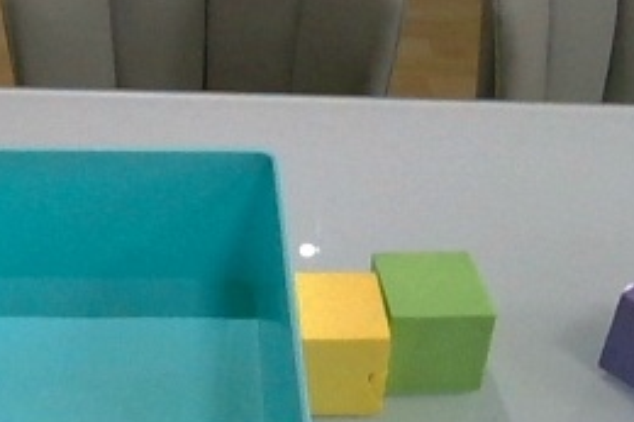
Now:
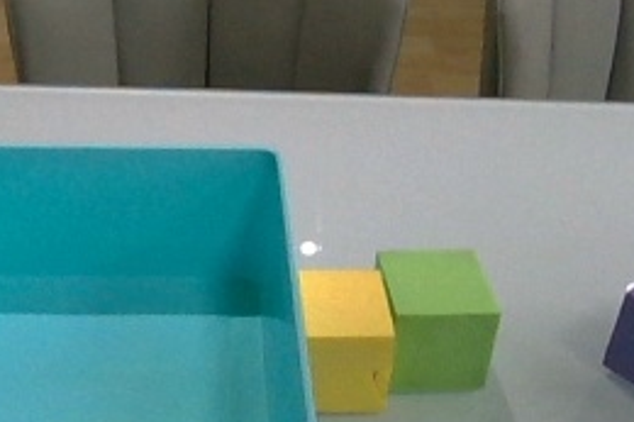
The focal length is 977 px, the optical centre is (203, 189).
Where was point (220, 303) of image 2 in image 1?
[217, 306]
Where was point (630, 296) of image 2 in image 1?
[625, 298]
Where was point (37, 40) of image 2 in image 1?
[34, 42]
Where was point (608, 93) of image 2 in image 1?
[605, 96]
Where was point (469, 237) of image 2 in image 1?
[465, 239]
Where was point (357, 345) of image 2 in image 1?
[353, 347]
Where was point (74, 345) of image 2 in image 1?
[71, 347]
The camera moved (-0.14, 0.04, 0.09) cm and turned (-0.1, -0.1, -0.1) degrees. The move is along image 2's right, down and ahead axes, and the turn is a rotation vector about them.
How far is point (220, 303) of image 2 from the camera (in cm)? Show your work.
Same point in image 1: (217, 306)
Lens distortion: small
With the camera's turn undone = (217, 306) rotated by (0.1, 0.1, 0.1) degrees = (218, 304)
Disparity in x = 218 - 220 = -2 px, too small to triangulate
Depth by eye ≈ 63.6 cm
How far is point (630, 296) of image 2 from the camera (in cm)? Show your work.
Same point in image 1: (625, 298)
Lens distortion: small
With the camera's turn undone = (625, 298) rotated by (0.1, 0.1, 0.1) degrees = (627, 297)
Disparity in x = 627 - 630 = -3 px, too small to triangulate
Depth by eye ≈ 56.0 cm
